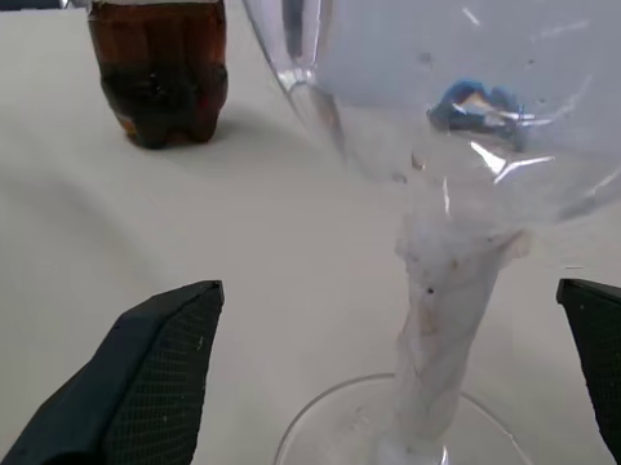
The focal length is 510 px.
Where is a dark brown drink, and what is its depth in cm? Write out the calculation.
Location: (159, 53)
Endpoints: (157, 4), (160, 146)
Size in the image = sqrt((160 - 157)^2 + (146 - 4)^2) = 142 px
Real size: about 6.9 cm
Distance from the camera = focal length * real size / size in the image = 510 * 6.9 / 142 = 24.8 cm
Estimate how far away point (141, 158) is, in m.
0.258
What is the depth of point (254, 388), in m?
0.137
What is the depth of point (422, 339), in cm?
9.2
